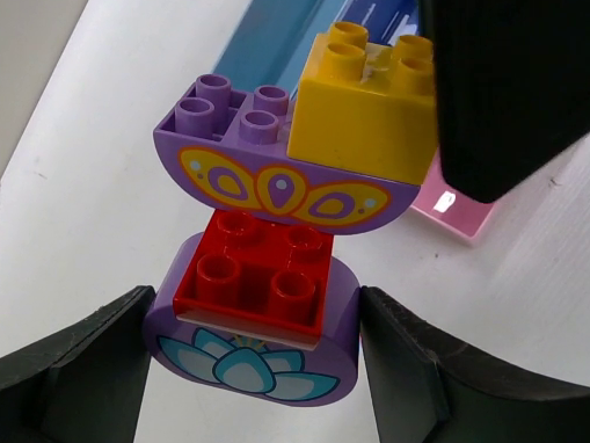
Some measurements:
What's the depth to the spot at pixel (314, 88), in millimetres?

about 94 millimetres

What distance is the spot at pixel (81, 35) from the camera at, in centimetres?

about 51.8 centimetres

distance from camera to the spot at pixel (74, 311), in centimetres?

about 46.6 centimetres

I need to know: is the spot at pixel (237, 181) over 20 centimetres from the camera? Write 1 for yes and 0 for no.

0

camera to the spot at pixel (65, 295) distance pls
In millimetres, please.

about 475 millimetres

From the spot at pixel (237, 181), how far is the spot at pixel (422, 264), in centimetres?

about 25.0 centimetres

